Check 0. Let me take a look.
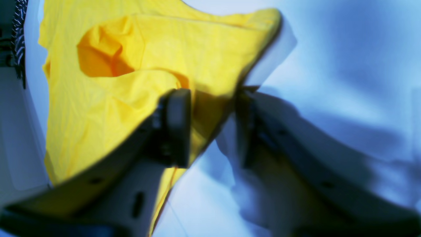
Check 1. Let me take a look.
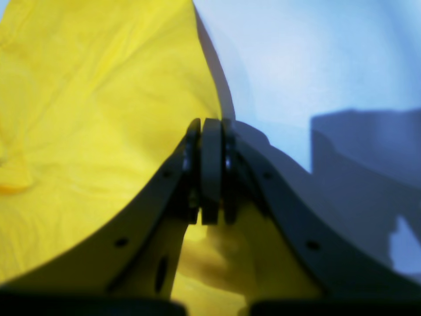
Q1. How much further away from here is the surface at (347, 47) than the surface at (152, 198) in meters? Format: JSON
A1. {"estimate_m": 0.031}

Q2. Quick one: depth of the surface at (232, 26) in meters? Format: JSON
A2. {"estimate_m": 0.123}

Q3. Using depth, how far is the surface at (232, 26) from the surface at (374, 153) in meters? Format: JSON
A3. {"estimate_m": 0.093}

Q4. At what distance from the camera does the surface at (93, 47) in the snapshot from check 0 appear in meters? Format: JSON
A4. {"estimate_m": 0.197}

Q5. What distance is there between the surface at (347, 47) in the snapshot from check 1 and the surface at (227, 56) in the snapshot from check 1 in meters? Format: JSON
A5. {"estimate_m": 0.056}

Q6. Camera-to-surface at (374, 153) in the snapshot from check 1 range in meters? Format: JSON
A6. {"estimate_m": 0.107}

